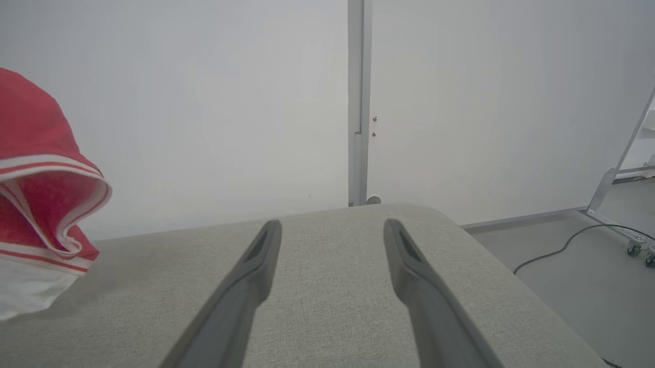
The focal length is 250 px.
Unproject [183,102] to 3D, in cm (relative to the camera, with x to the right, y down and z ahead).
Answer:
(-28.1, -15.7, 48.9)

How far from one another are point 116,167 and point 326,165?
444 mm

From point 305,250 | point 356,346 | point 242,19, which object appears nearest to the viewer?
point 356,346

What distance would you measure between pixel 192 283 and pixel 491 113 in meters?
0.834

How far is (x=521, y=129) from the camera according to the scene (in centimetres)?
77.0

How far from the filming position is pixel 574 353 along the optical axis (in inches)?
8.87

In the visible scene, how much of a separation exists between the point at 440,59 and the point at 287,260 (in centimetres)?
61.2

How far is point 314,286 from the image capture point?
0.302 metres

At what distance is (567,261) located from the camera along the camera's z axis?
80.9 centimetres

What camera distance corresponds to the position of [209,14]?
44.2 centimetres

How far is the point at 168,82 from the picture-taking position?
1.539ft

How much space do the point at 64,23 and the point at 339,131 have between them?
532mm

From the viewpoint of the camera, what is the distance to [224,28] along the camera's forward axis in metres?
0.457

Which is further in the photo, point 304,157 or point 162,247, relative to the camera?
point 304,157

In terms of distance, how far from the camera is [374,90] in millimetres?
626

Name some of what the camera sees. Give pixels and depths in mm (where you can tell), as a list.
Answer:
- dark cable (558, 251)
- white wall (204, 102): 498 mm

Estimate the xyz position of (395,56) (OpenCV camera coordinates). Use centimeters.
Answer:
(16.4, -30.4, 60.4)

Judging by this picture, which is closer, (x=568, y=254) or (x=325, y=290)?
(x=325, y=290)
